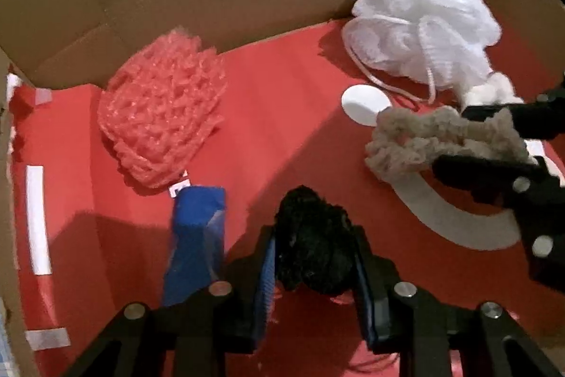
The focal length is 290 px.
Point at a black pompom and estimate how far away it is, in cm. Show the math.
Pixel: (315, 237)
Edges: (275, 238), (355, 243)
Size in the image = sqrt((355 - 275)**2 + (243 - 238)**2) = 80 px
Physical size ~ 2.9 cm
Distance = focal length * physical size / size in the image = 290 * 2.9 / 80 = 10.5 cm
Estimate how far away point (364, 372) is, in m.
0.11
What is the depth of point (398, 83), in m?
0.18
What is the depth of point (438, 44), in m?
0.14
